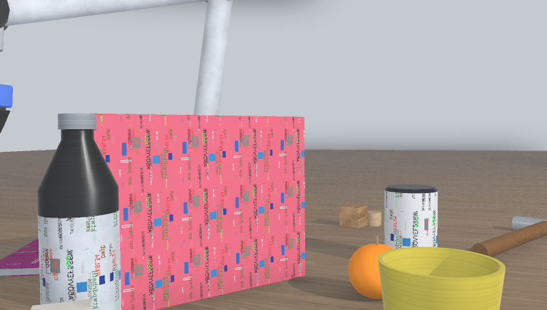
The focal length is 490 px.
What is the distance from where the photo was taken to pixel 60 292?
1.268 ft

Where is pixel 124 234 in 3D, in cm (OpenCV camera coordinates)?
(-15.3, 8.2, 49.8)

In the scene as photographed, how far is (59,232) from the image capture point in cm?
38.4

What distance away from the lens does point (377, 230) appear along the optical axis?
36.89 inches

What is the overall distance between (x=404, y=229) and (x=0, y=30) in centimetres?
81.4

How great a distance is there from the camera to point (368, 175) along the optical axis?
6.971ft

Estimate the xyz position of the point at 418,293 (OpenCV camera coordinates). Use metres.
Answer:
(0.088, 0.084, 0.294)

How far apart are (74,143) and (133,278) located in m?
0.175

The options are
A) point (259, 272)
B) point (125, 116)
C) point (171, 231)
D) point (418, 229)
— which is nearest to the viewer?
point (125, 116)

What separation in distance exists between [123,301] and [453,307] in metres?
0.342

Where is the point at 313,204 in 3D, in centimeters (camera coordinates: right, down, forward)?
(10.5, 13.0, 128.0)

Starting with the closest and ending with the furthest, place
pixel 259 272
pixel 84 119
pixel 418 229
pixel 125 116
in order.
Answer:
pixel 84 119 < pixel 125 116 < pixel 259 272 < pixel 418 229

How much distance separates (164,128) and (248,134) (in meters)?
0.107

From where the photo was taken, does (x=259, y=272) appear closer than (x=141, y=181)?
No

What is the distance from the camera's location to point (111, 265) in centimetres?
40.7

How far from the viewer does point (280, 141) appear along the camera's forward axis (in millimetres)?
610

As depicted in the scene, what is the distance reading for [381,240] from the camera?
848 mm

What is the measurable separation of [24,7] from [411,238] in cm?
81.6

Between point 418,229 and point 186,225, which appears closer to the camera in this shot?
point 186,225

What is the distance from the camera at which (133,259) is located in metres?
0.505

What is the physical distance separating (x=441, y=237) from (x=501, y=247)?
0.142 m

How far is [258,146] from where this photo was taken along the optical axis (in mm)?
590

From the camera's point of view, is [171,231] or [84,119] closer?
[84,119]
